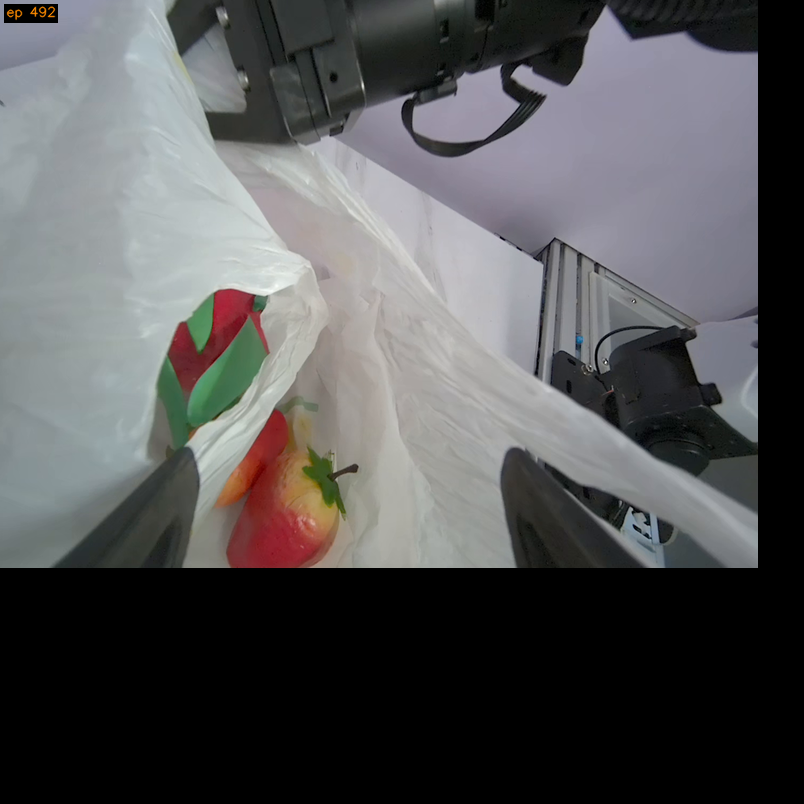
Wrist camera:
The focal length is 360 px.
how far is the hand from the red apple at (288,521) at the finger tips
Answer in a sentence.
The separation between the fingertips and the red apple at (288,521) measures 14.9 cm.
